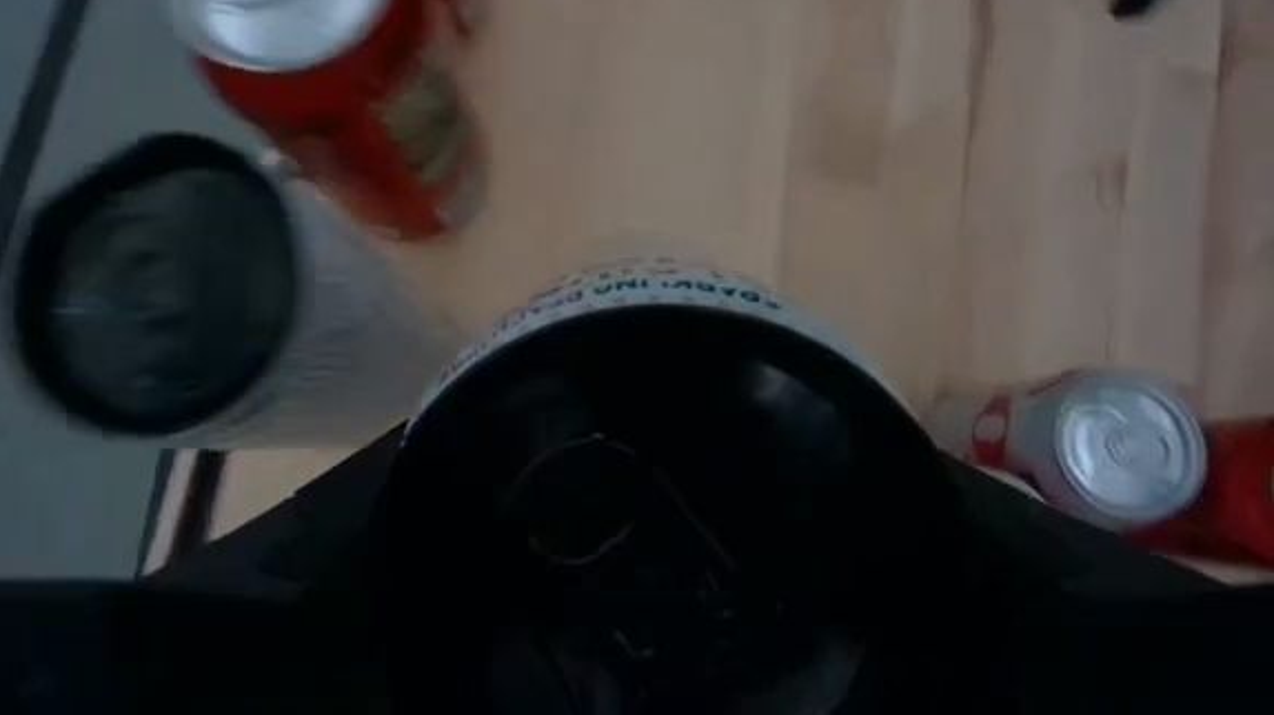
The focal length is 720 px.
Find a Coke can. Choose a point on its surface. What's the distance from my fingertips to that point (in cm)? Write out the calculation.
Where the fingertips would meet: pixel (635, 447), depth: about 11.0 cm
Coke can: pixel (300, 3), depth: about 17.3 cm
Ahead = object depth - fingertip depth = 17.3 - 11.0 = 6.3 cm
Right of the fingertips: about -7.5 cm
Down from the fingertips: about -9.6 cm
Total distance = sqrt(ahead^2 + right^2 + down^2) = sqrt(6.3^2 + (-7.5)^2 + (-9.6)^2) = 13.7 cm
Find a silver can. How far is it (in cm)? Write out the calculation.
Pixel: (220, 327)
Edge pixels: (104, 431), (329, 206)
Size in the image = sqrt((329 - 104)^2 + (431 - 206)^2) = 318 px
Real size: about 5.7 cm
Distance = focal length * real size / size in the image = 720 * 5.7 / 318 = 12.9 cm
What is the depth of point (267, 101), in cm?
18.3
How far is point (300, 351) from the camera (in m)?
0.13
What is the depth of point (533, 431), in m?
0.08
